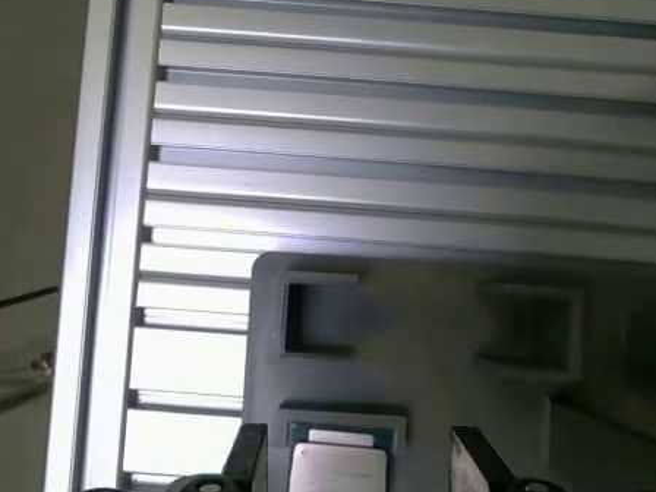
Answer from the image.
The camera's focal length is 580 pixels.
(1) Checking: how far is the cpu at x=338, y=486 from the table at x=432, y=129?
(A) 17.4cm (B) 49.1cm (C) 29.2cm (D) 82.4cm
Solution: (A) 17.4cm
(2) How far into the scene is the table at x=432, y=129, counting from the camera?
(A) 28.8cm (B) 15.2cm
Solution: (A) 28.8cm
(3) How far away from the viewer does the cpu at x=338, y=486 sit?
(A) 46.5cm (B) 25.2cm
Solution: (B) 25.2cm
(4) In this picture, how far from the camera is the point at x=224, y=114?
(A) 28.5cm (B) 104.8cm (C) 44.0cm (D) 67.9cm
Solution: (A) 28.5cm
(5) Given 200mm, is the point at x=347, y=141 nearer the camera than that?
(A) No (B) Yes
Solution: (A) No
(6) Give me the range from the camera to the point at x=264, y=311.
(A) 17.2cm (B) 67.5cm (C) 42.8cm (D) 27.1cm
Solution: (D) 27.1cm
